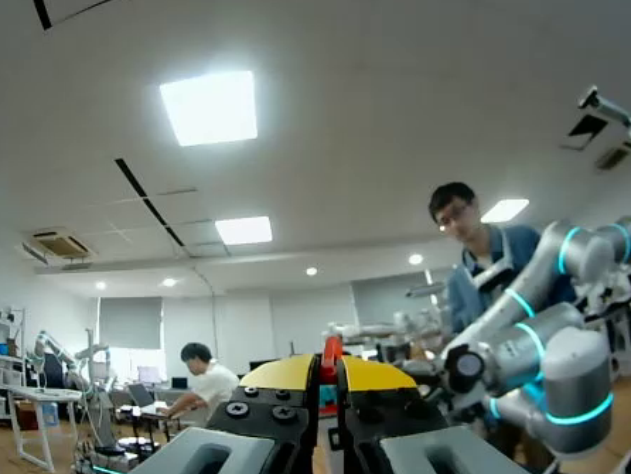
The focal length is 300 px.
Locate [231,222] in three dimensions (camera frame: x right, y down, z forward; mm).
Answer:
(-904, -148, 3133)

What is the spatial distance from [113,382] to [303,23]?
11.400ft

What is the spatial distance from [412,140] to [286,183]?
1178 mm

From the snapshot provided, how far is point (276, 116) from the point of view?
6.384ft

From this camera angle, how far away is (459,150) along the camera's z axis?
8.257 ft

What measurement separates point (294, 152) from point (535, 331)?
2.188 metres

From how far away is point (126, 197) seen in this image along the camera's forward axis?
2.406m

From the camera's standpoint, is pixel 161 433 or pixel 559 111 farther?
pixel 161 433

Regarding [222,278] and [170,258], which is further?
[222,278]

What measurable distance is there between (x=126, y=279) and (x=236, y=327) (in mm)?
2046

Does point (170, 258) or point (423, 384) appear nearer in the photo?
point (423, 384)

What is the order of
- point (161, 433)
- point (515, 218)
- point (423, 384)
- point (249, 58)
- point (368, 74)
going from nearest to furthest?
point (423, 384) < point (249, 58) < point (368, 74) < point (161, 433) < point (515, 218)

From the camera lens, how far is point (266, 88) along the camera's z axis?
1.707 meters

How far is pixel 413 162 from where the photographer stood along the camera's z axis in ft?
8.659

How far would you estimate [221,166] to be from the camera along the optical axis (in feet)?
7.618

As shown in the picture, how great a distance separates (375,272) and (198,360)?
11.753ft

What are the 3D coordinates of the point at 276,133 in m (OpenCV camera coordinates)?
(-0.291, -0.754, 2.096)

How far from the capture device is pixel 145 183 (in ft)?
7.528

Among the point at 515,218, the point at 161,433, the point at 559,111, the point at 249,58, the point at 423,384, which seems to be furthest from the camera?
the point at 515,218

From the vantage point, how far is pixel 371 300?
502.0 centimetres

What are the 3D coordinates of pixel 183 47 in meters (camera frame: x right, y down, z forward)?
(-0.752, -1.038, 1.301)

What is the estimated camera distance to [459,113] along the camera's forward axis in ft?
6.758

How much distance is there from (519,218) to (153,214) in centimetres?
545.2
